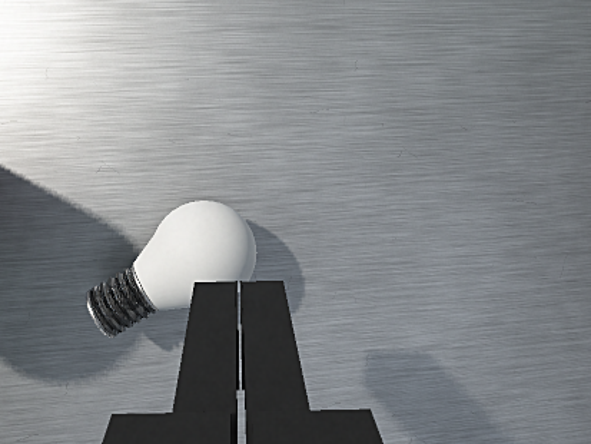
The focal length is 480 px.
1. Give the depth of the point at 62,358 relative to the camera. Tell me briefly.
Its depth is about 24.1 centimeters.
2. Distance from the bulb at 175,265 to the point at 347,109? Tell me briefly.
Around 12.6 centimeters, point to point.
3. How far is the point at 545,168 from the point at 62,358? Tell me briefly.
They're about 28.6 centimeters apart.
